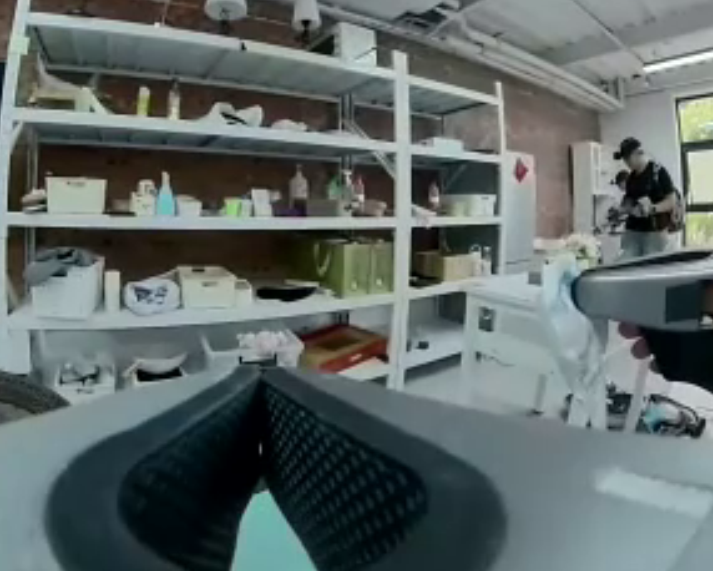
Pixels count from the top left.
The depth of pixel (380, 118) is 2.66 meters.
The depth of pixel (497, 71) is 3.53 meters.
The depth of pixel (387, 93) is 2.36 meters.
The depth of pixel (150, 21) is 1.61 meters.
